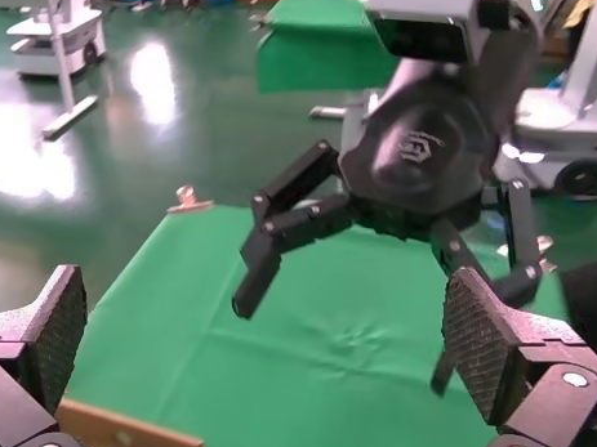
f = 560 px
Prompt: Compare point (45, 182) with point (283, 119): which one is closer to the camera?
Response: point (45, 182)

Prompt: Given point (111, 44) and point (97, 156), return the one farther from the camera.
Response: point (111, 44)

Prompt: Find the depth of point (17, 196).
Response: ~220 centimeters

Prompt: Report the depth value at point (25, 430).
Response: ~8 centimeters

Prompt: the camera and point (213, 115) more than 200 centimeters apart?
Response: yes

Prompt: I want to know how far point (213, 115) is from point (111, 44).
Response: ~144 centimeters

